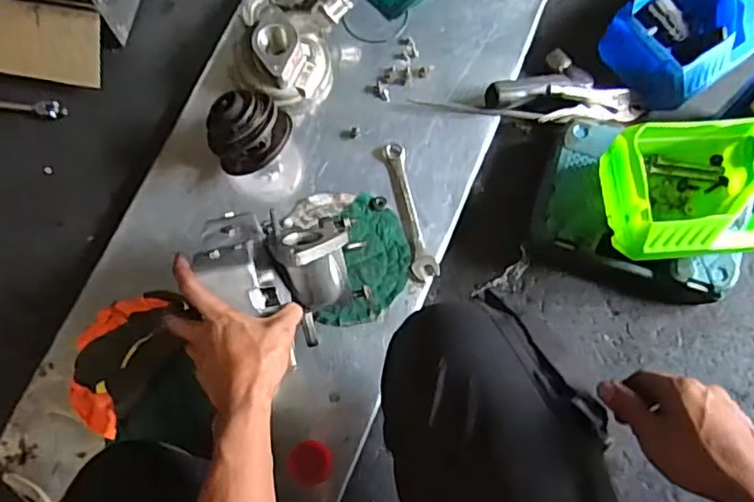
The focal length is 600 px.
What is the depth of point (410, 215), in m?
0.816
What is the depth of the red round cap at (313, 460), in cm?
73.3
